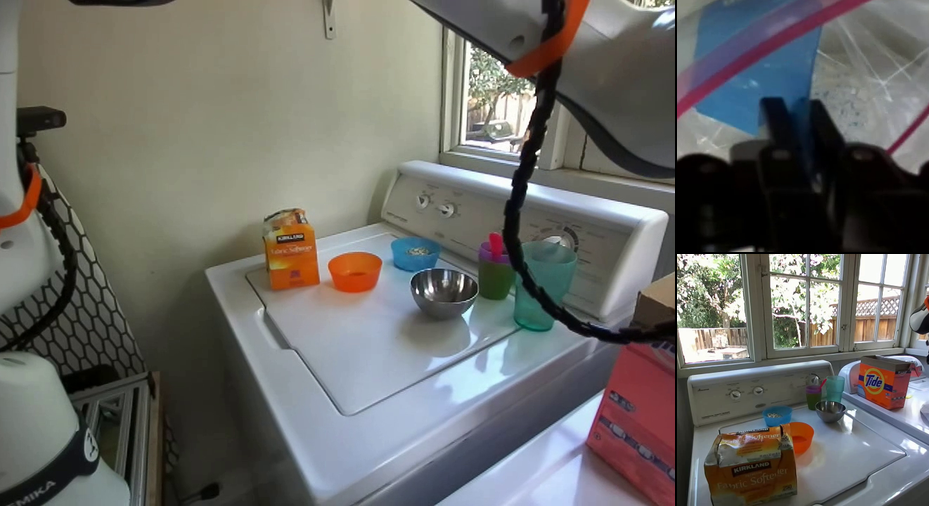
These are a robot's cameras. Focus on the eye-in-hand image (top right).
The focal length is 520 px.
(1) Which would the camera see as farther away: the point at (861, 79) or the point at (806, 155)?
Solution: The point at (861, 79)
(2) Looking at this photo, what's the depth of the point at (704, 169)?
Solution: 0.117 metres
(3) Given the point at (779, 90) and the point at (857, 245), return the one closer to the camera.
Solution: The point at (857, 245)
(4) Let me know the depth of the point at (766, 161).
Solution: 0.127 metres
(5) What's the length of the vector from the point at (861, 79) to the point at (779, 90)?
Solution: 0.144 metres
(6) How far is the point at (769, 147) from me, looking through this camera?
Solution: 0.134 metres
